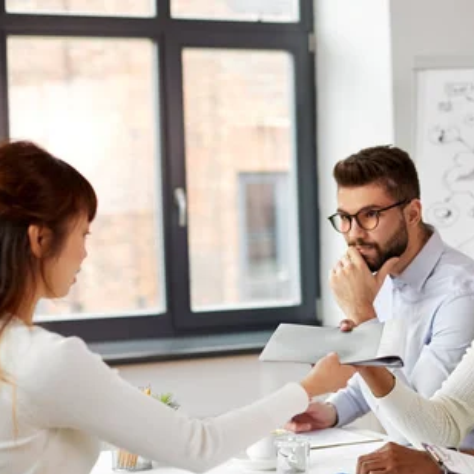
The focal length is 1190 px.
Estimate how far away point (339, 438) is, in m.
2.832
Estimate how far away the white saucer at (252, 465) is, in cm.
243.9
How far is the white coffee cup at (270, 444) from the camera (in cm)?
243.2
